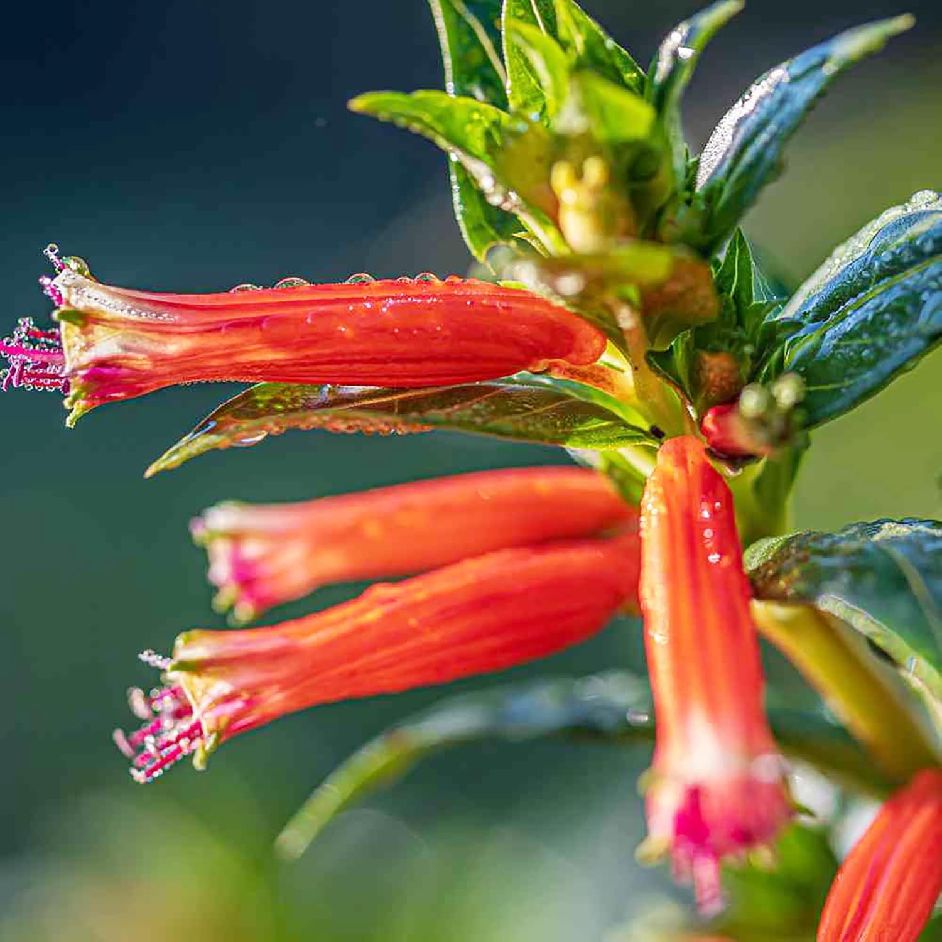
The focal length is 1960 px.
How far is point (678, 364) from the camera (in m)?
0.09
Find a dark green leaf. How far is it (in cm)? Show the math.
Position in the image: (517, 723)
Edge pixels: (282, 832), (828, 723)
Span in pixels = sqrt((828 - 282)^2 + (832 - 723)^2) = 557 px
True span: about 3.0 cm
Distance = focal length * true span / span in pixels = 1960 * 3.0 / 557 = 10.6 cm
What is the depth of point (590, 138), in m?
0.08
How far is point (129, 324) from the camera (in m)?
0.09
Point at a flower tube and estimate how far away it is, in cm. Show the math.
Position in the image: (378, 644)
Edge pixels: (115, 734), (635, 564)
Span in pixels = sqrt((635 - 115)^2 + (734 - 564)^2) = 547 px
True span: about 2.6 cm
Distance = focal length * true span / span in pixels = 1960 * 2.6 / 547 = 9.3 cm
